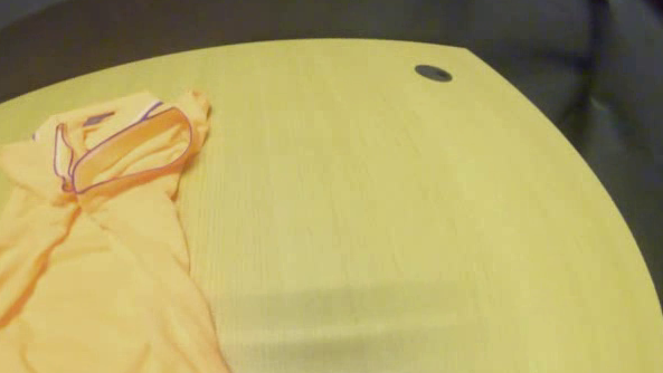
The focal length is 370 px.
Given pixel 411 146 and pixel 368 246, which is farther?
pixel 411 146

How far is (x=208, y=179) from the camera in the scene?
29.5cm

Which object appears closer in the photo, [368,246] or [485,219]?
[368,246]

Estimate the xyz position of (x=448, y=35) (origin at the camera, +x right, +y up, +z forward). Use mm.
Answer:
(243, 337, 607)

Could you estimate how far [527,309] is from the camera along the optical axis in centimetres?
21.5

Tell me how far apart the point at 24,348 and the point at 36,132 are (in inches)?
13.23

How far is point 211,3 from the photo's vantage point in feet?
1.64

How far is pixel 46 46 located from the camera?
0.45 metres

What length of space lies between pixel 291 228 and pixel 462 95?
33.5 cm

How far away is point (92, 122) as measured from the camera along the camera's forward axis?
370 millimetres

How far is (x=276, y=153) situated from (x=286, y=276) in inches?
5.65

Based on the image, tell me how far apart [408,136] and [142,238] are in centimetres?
26.7

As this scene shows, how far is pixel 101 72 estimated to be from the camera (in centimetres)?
52.0

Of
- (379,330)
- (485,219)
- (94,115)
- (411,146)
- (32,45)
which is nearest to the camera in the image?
(379,330)

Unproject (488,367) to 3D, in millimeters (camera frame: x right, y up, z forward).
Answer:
(107, -114, 182)

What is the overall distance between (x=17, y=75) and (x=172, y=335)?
2.189 feet

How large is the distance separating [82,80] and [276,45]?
1.122 ft

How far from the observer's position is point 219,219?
25.9cm

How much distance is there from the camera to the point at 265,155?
0.32m

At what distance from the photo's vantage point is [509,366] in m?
0.18

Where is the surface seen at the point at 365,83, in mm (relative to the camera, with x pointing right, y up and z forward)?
(50, 152, 448)

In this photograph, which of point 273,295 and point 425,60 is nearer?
point 273,295

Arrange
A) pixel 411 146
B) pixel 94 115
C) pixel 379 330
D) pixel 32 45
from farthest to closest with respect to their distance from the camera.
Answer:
pixel 32 45, pixel 94 115, pixel 411 146, pixel 379 330
